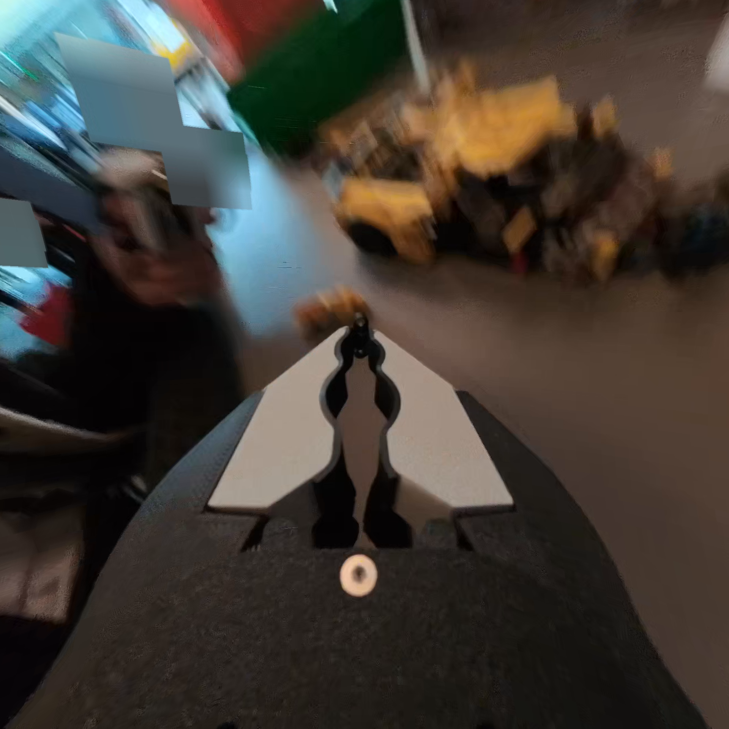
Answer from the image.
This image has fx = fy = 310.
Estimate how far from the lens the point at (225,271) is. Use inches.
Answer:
16.0 inches
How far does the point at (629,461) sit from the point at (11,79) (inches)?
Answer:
253.4 inches
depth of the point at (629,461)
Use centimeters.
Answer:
14.0 centimeters
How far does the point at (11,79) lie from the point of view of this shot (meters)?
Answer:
3.583 meters
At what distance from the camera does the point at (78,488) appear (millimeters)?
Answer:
322 millimeters
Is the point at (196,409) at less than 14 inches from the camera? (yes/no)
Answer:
yes
